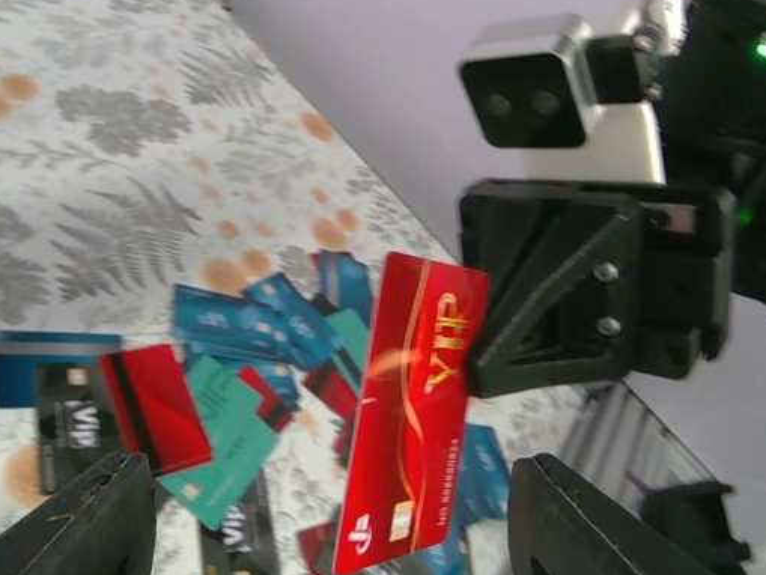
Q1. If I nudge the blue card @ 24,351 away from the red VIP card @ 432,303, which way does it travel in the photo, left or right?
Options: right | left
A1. left

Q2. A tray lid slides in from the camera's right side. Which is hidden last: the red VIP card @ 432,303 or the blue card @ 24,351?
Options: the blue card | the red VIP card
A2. the blue card

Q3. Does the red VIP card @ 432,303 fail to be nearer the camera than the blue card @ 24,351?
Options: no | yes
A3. no

